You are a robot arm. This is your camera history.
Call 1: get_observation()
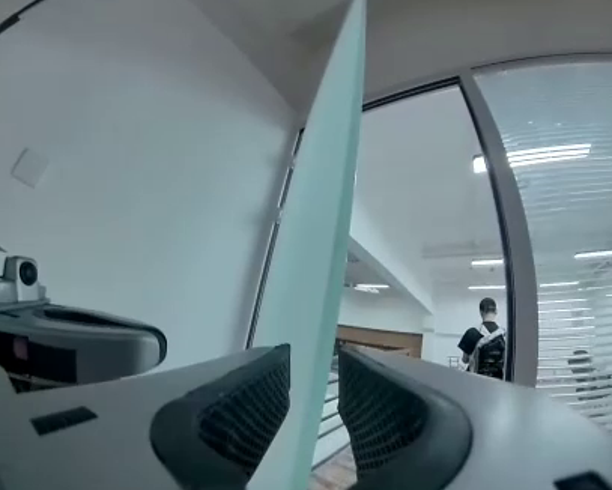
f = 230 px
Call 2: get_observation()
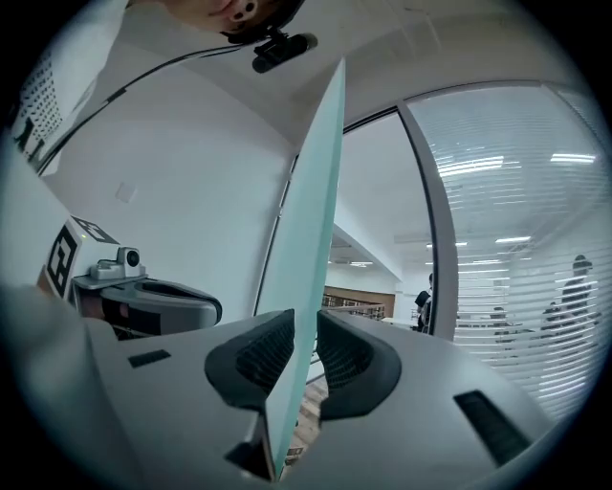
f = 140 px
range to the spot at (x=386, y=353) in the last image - 5 centimeters
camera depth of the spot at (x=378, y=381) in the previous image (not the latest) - 7 centimeters
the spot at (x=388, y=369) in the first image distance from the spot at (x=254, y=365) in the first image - 5 centimeters
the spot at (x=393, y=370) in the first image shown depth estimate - 7 centimeters
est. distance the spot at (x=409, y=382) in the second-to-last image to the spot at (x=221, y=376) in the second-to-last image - 6 centimeters
